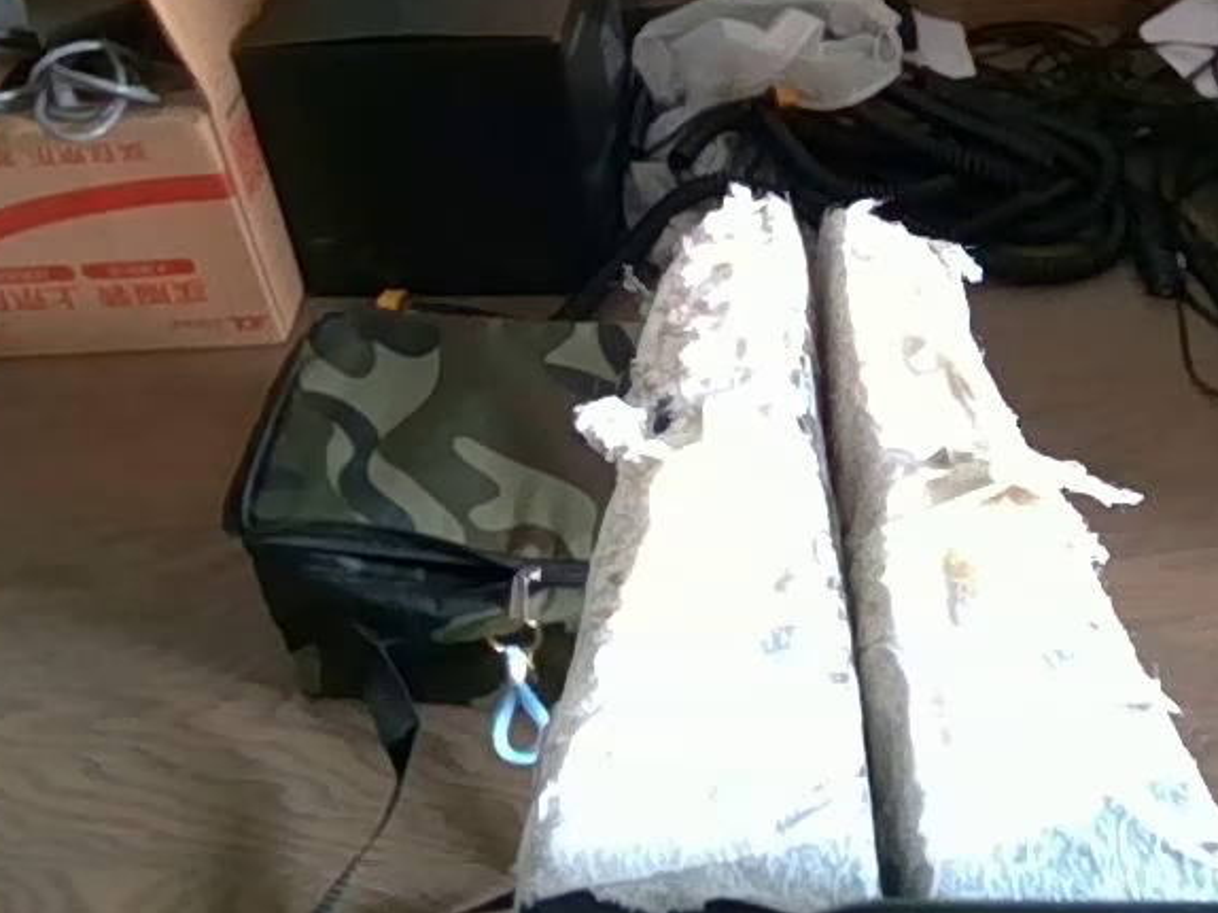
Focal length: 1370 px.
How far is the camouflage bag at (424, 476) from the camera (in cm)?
86.3
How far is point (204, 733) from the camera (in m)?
0.893
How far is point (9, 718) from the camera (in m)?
0.915
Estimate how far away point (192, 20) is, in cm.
102.0
